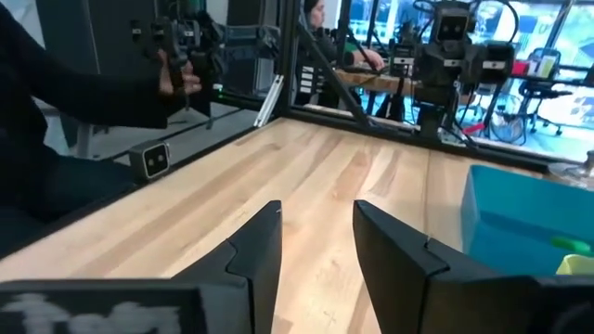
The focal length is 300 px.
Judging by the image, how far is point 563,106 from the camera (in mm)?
3181

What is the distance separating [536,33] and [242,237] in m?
4.38

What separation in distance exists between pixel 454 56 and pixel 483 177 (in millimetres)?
209

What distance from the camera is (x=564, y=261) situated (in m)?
0.26

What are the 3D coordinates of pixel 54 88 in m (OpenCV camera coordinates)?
(-0.526, -0.169, 0.656)

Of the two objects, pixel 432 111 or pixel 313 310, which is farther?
pixel 432 111

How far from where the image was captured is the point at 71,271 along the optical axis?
0.28 meters

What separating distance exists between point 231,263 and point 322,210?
1.180 feet

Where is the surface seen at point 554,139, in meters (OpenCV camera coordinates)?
(2.843, -0.288, 3.296)

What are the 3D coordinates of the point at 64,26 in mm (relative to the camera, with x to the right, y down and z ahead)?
(-1386, -837, 1804)

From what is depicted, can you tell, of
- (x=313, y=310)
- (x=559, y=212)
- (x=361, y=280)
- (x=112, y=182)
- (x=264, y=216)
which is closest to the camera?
(x=264, y=216)

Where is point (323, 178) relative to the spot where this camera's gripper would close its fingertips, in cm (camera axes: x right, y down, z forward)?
(3.6, 0.3, 39.6)

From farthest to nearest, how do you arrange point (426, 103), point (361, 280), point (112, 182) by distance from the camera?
point (112, 182) > point (426, 103) > point (361, 280)

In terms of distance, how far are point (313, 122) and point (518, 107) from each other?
342.8cm

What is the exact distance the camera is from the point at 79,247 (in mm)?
308

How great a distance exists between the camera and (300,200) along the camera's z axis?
0.43 meters

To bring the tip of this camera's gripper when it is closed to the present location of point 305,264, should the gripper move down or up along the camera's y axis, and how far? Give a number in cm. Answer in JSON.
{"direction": "down", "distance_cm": 8.6}

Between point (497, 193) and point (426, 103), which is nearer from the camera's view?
point (497, 193)

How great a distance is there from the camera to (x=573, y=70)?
10.288 ft

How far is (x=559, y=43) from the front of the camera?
3.15 m

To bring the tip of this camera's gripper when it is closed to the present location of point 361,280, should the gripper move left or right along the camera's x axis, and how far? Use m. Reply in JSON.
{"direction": "right", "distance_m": 0.056}

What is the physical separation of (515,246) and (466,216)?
9.7cm

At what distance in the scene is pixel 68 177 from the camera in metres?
0.72

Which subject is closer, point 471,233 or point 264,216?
point 264,216

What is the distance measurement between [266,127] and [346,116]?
0.21m

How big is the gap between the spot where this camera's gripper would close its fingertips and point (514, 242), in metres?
0.27

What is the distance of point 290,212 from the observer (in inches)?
15.90
